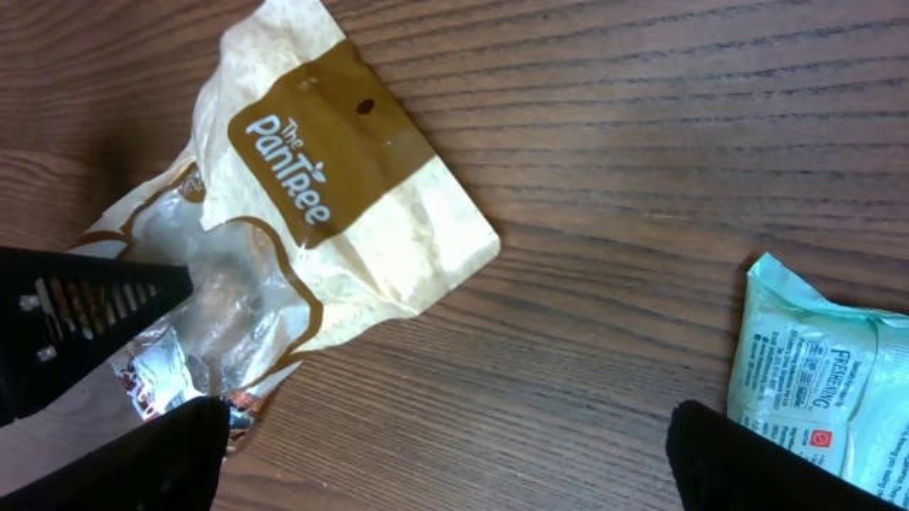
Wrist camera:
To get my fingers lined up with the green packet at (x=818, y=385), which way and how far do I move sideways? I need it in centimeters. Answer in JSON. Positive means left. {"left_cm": -10.5}
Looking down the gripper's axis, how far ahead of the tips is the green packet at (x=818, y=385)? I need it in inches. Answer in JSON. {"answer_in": 1.3}
